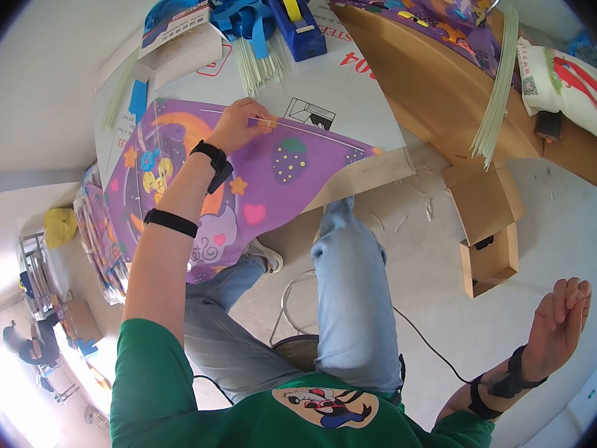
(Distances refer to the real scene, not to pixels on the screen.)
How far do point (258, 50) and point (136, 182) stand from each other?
1.433ft

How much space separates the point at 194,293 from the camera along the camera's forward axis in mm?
553

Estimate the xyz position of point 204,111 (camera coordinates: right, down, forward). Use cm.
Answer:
(-20.5, -24.9, 43.0)

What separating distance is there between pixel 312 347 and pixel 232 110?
556mm

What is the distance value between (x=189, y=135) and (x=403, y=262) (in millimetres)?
867

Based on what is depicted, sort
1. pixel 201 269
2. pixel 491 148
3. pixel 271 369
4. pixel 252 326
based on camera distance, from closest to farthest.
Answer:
pixel 491 148 → pixel 271 369 → pixel 201 269 → pixel 252 326

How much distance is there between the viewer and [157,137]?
0.452 meters

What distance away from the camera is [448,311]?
846mm

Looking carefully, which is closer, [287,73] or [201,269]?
[287,73]

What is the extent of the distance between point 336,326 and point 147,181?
540 millimetres

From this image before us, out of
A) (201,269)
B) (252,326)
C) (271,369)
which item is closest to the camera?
(271,369)

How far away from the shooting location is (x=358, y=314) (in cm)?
36.1

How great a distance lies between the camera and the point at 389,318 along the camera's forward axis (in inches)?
14.41

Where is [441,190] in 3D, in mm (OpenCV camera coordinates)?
(577, -140, 788)

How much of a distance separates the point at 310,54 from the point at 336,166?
0.242 meters

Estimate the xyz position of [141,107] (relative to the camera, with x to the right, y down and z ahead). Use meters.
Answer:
(-0.415, -0.312, 0.446)

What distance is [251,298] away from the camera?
96.2 cm

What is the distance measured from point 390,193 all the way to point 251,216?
1.943 feet

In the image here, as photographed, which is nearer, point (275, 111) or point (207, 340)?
point (275, 111)

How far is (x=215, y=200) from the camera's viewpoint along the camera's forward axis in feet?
1.500

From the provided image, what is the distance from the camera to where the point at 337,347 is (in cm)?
38.8

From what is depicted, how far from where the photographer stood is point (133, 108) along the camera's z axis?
45.0cm

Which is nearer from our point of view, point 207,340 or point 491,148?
point 491,148
